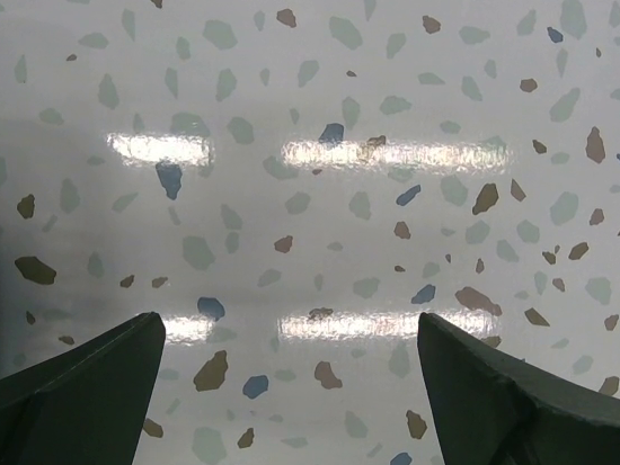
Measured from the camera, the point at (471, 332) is 25.7cm away.
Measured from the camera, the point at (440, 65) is 24.4cm away.
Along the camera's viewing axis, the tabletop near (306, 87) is 23.7cm out.
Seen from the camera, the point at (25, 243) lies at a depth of 22.6cm.
